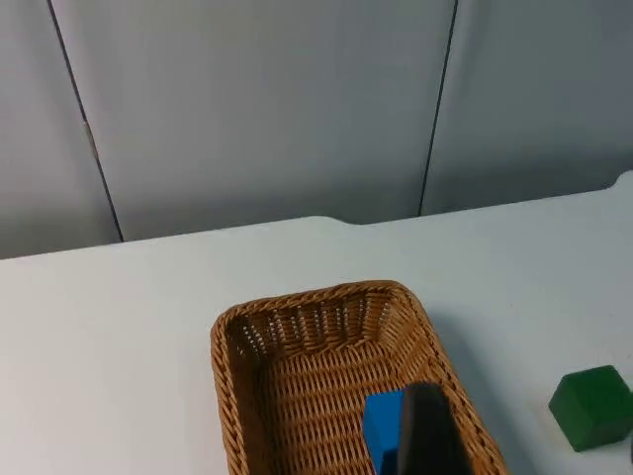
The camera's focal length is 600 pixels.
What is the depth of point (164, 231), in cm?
79.3
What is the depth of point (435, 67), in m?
0.692
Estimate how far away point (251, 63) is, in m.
0.647
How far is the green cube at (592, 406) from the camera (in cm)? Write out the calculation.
Physical size: about 6.4 cm
Opposite edges: (583, 371), (602, 444)
Apparent size = sqrt((602 - 583)^2 + (444 - 371)^2) = 75 px
Depth = focal length * physical size / apparent size = 600 * 6.4 / 75 = 51.2 cm
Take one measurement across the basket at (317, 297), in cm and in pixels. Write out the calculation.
Physical size: about 20.5 cm
Opposite edges: (215, 378), (457, 378)
Apparent size = 457 - 215 = 242 px
